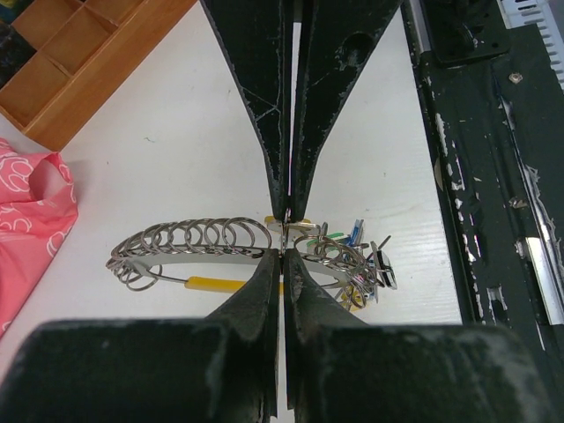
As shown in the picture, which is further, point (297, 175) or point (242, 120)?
point (242, 120)

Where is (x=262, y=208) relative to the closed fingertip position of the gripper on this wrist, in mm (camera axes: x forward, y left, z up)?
(198, 23, 22)

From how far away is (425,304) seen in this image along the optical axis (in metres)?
0.287

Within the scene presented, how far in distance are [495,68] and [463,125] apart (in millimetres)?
70

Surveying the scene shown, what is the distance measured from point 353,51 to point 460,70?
1.064 feet

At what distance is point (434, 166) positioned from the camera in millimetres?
323

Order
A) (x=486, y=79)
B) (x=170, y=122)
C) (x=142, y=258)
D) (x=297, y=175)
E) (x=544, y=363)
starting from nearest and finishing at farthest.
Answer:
1. (x=297, y=175)
2. (x=142, y=258)
3. (x=544, y=363)
4. (x=486, y=79)
5. (x=170, y=122)

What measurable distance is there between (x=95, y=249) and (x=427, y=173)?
35.5 cm

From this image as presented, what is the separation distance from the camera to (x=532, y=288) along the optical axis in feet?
0.891

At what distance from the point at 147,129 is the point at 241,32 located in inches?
14.82

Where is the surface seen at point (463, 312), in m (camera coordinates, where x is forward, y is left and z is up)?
(0.279, -0.144, -0.083)

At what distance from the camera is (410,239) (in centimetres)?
30.6

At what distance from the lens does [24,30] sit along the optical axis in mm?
467

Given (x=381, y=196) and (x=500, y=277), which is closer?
(x=500, y=277)

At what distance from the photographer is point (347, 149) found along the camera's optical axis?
34.7 centimetres

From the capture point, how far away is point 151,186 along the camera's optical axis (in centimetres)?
38.5

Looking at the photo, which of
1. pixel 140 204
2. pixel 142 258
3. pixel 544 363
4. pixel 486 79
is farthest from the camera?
pixel 140 204

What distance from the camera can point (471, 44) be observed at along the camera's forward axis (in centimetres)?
34.4

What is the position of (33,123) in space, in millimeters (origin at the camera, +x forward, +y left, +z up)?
(388, 291, 100)

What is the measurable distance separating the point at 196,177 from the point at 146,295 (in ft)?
0.434

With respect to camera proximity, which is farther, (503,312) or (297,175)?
(503,312)

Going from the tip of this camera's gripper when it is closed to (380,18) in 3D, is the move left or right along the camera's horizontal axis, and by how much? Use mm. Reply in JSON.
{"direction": "right", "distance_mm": 22}

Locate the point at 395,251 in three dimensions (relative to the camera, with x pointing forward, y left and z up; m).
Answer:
(0.306, -0.096, -0.036)

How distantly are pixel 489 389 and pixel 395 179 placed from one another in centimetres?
31.3

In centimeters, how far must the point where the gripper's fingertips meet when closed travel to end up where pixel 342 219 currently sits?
18.4

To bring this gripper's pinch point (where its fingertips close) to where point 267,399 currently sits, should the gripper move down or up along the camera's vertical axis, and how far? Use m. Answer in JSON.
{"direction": "down", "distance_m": 0.017}

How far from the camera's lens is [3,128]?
46.9cm
